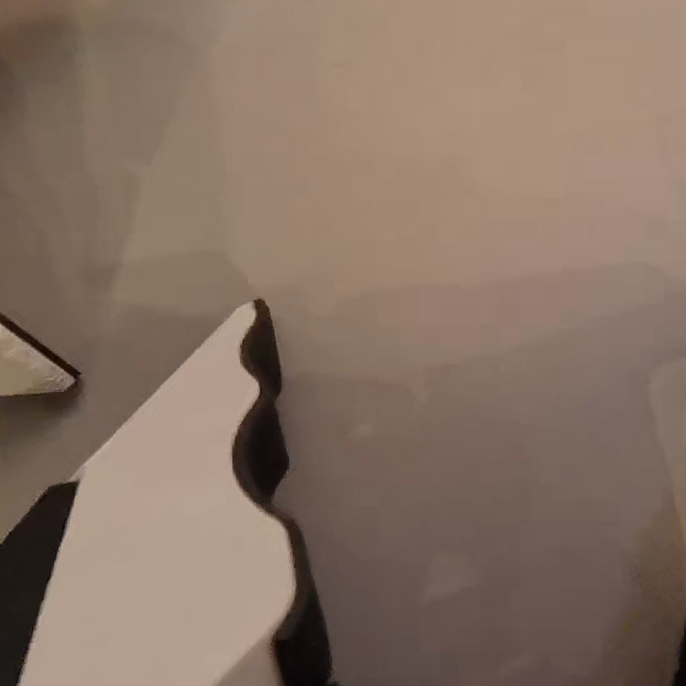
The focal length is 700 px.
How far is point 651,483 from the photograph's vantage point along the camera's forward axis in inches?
5.16

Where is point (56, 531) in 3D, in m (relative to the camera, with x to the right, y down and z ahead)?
(-0.031, 0.022, 0.089)

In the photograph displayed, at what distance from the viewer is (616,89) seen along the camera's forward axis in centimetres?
15.6

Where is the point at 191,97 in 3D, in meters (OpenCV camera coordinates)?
(-0.031, -0.055, 0.177)

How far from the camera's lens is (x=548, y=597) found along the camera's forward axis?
0.130 metres

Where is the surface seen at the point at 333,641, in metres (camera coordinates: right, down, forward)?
(0.000, 0.058, 0.137)

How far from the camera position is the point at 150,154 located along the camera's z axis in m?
0.175

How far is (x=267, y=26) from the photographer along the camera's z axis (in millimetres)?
178

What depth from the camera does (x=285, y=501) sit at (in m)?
0.147

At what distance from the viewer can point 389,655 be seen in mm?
134

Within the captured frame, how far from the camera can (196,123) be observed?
6.89 inches

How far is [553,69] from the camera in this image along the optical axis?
0.527 ft
